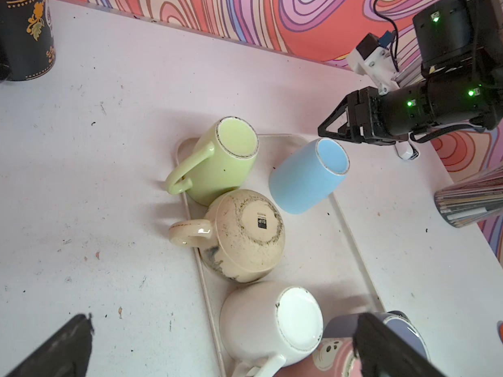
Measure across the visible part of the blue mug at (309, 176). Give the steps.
Physical span ≈ 7.3 cm
Opposite edges: (293, 154), (325, 197)
Span in the image = √((325 - 293)² + (197 - 154)²) = 54 px
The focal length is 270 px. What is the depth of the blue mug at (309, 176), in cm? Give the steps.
Depth = focal length · physical span / span in the image = 270 · 7.3 / 54 = 36.5 cm
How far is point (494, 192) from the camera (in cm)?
51.3
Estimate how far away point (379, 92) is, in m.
0.373
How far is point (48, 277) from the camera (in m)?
0.282
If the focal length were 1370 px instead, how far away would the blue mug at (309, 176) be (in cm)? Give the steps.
Depth = focal length · physical span / span in the image = 1370 · 7.3 / 54 = 185.2 cm
